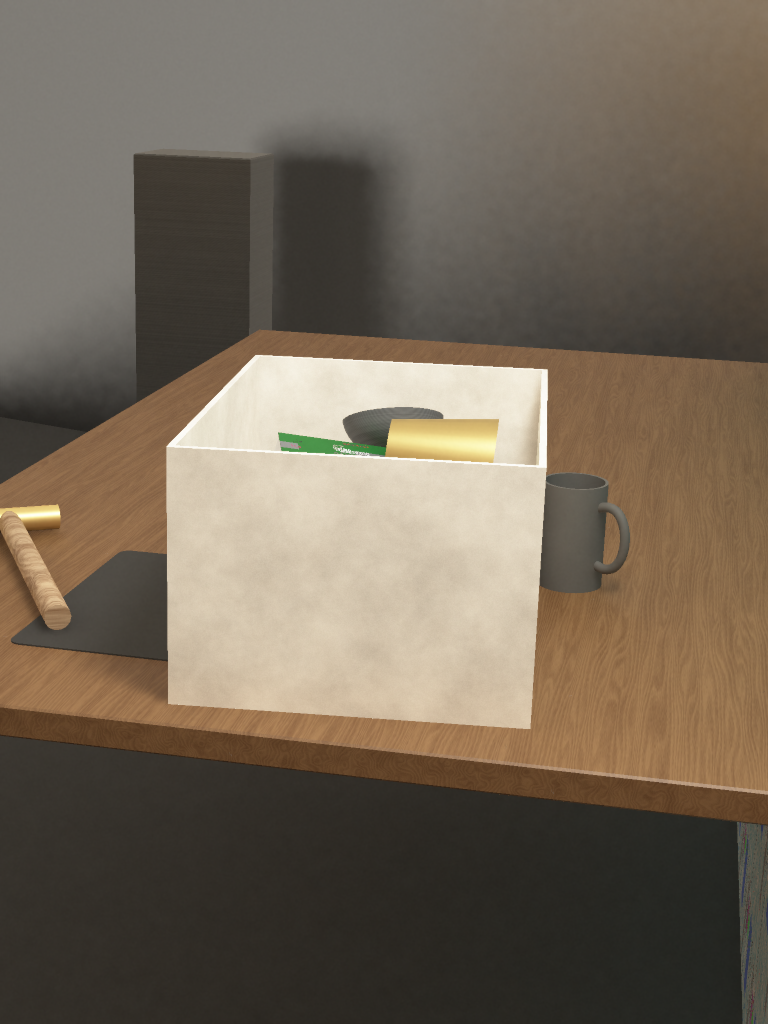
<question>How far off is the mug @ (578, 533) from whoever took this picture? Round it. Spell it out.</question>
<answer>One hundred sixty-one centimetres.</answer>
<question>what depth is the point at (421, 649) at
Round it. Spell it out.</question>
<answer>One hundred twenty-nine centimetres.</answer>
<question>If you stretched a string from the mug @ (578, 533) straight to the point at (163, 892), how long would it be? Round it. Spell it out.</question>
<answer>One hundred twenty-one centimetres.</answer>
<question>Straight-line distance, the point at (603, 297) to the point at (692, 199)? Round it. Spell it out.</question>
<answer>Thirty-seven centimetres.</answer>
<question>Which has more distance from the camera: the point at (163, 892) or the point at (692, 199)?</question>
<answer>The point at (692, 199).</answer>
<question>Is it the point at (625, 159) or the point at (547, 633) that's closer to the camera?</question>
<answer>The point at (547, 633).</answer>
